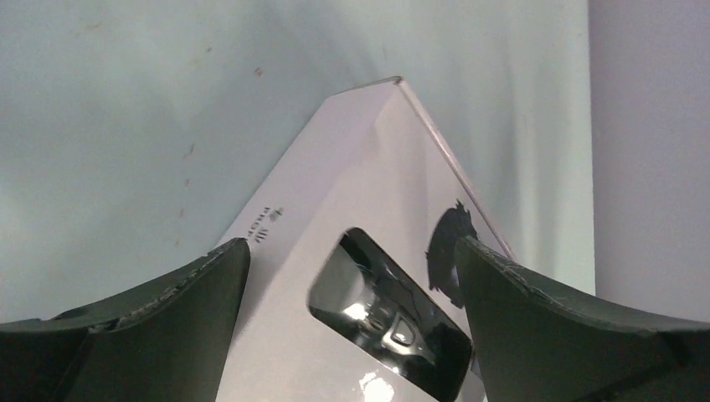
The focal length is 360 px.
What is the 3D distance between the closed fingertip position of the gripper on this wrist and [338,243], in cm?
0.7

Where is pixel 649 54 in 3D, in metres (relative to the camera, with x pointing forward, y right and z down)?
(0.547, 0.448, -0.225)

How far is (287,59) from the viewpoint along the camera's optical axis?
206 millimetres

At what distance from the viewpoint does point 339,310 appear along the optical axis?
152mm

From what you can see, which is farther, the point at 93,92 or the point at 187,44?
the point at 187,44

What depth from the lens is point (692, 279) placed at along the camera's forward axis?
1.915 feet

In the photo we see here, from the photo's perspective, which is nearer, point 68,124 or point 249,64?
point 68,124

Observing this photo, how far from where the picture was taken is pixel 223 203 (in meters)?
0.185

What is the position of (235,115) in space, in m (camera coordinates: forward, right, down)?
(0.187, -0.063, -0.045)

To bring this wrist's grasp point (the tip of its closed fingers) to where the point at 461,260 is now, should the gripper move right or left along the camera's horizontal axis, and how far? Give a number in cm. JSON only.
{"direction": "right", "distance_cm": 4.2}

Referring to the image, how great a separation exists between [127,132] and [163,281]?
91 millimetres

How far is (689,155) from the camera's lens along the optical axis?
54.6 centimetres

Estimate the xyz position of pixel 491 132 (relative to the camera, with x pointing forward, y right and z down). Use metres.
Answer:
(0.366, 0.136, -0.070)

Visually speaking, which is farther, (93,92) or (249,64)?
(249,64)

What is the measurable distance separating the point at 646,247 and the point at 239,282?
2.391 ft

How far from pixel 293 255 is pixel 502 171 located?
31.5 cm

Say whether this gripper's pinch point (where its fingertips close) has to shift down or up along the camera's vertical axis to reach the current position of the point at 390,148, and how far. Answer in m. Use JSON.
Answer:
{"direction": "up", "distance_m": 0.044}

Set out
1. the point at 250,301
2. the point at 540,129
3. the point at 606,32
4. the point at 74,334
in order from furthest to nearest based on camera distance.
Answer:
the point at 606,32 → the point at 540,129 → the point at 250,301 → the point at 74,334

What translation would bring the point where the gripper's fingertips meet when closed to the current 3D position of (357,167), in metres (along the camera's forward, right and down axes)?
(0.011, 0.001, -0.034)

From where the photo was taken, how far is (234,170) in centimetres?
18.8

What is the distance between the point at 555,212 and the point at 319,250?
45.9cm

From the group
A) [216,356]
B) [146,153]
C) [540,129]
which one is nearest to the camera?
[216,356]

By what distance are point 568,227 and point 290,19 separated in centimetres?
50.7

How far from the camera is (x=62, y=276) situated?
0.143 metres

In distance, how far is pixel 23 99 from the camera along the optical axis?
133 millimetres

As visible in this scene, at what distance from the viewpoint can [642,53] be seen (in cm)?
55.3

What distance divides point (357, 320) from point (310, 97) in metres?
0.132
